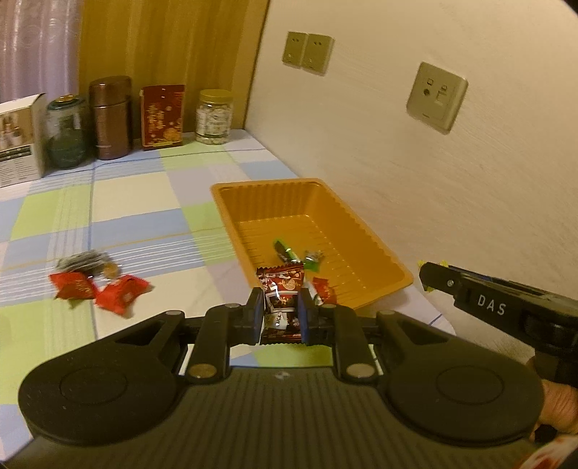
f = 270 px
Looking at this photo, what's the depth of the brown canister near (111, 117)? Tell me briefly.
The brown canister near (111, 117) sits about 494 mm away.

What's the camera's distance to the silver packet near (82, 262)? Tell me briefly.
290 mm or so.

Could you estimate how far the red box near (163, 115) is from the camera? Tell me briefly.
Estimated at 573 mm.

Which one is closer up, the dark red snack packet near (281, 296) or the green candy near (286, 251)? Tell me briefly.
The dark red snack packet, by the look of it.

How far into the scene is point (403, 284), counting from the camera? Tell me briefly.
It's roughly 322 mm from the lens.

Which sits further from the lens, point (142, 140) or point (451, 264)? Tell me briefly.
I think point (142, 140).

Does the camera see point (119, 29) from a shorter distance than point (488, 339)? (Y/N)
N

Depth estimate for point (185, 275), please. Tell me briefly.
354 mm or so.

